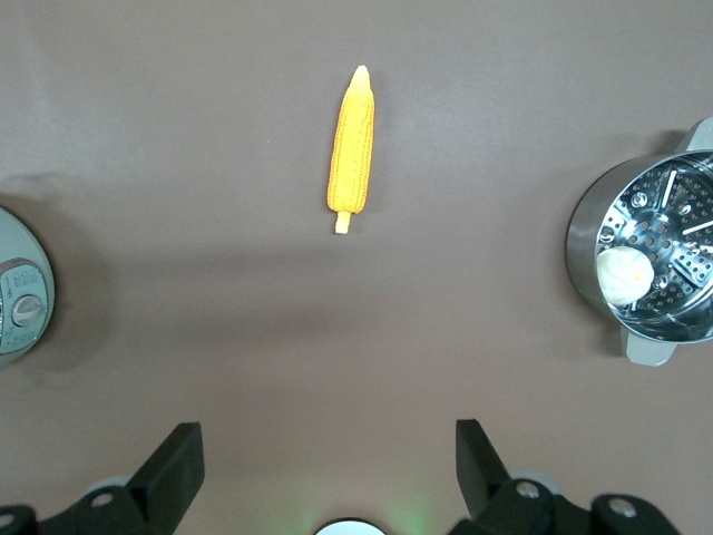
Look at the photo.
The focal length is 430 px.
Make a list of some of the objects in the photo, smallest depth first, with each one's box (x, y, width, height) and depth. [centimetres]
yellow toy corn: [328, 66, 46, 168]; 53.3 cm
white round object: [596, 246, 59, 61]; 55.6 cm
metal steamer pot: [566, 118, 147, 248]; 57.9 cm

